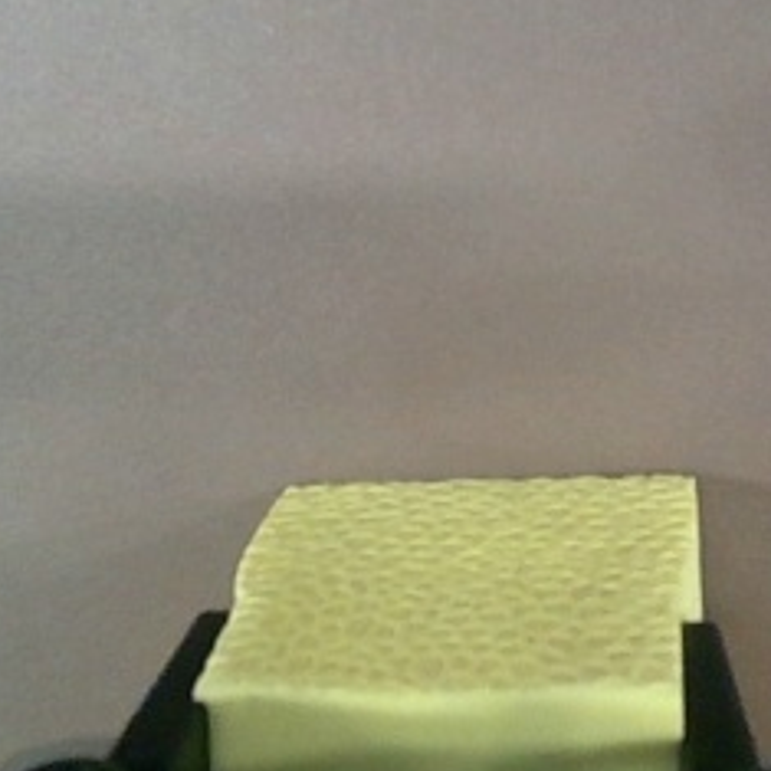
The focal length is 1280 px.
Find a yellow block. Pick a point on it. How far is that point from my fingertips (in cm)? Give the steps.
Where the fingertips would meet: at (455, 724), depth ≈ 16.4 cm
Yellow block: at (441, 687), depth ≈ 13.3 cm
Ahead = object depth - fingertip depth = 13.3 - 16.4 = -3.1 cm
Right of the fingertips ≈ 0.0 cm
Down from the fingertips ≈ -1.6 cm
Total distance = sqrt(ahead^2 + right^2 + down^2) = sqrt((-3.1)^2 + 0.0^2 + (-1.6)^2) = 3.5 cm
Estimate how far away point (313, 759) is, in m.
0.131
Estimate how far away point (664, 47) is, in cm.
16.7
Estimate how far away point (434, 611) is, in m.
0.147
